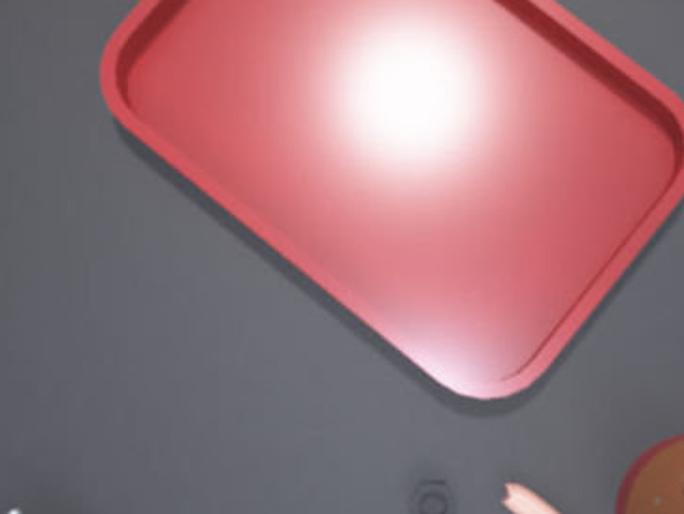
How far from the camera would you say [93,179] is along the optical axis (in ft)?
1.028

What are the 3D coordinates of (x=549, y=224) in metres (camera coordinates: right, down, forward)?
(0.064, -0.010, 0.297)

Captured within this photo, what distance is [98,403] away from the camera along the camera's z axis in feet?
0.997

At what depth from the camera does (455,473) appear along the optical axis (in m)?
0.292

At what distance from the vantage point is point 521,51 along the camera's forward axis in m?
0.305

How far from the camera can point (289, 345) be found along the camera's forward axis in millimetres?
301

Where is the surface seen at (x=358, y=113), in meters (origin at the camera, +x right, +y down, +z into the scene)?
(0.006, -0.045, 0.306)

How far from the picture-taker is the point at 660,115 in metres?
0.295

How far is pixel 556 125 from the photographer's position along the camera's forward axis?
0.301 meters

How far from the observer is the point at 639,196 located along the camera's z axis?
296 mm

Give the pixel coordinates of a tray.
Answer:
(402, 115)
